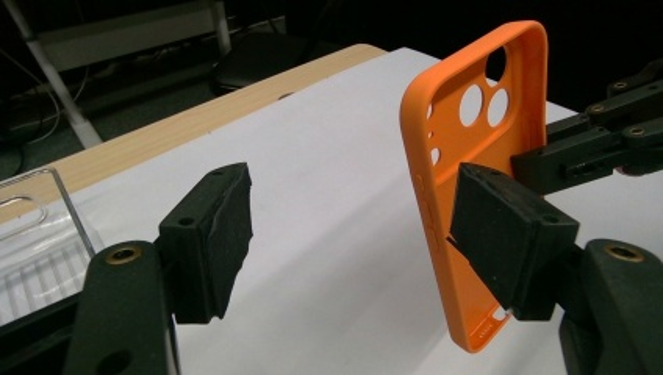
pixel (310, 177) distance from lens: 36 centimeters
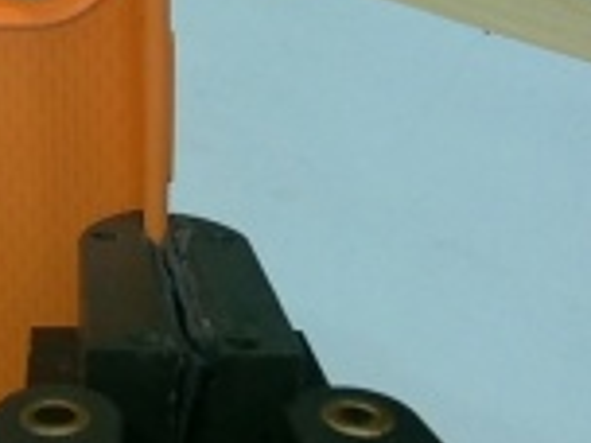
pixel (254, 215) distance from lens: 30 centimeters
